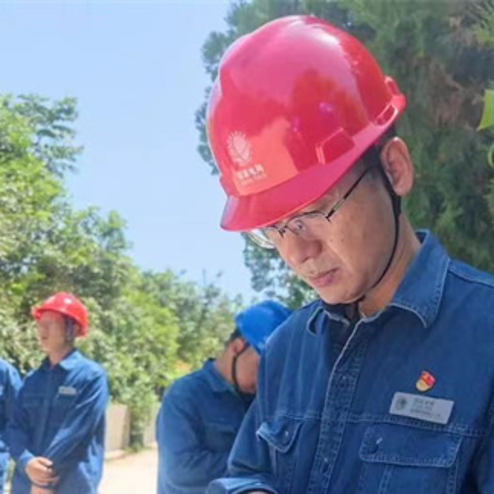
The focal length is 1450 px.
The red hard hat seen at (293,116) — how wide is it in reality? 0.21m.
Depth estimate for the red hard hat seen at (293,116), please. 1.84m.
